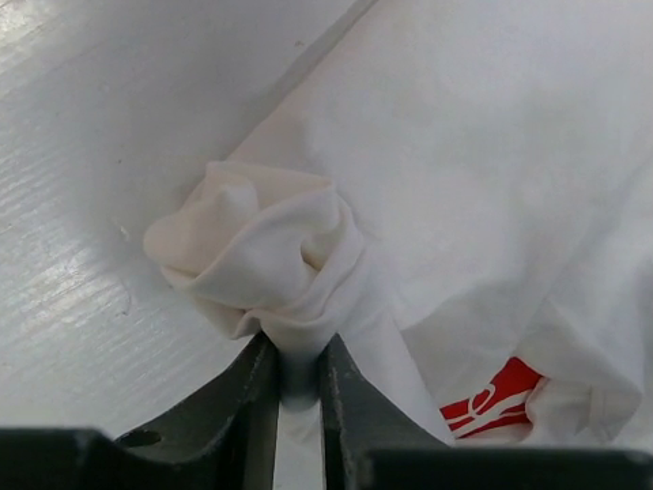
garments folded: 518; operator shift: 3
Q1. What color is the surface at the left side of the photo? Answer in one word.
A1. White

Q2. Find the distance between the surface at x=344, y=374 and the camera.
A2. Depth: 105 millimeters.

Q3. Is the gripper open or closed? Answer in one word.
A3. Closed

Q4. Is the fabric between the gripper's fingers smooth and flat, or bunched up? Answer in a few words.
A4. Bunched up

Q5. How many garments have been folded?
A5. 518 garments have been folded.

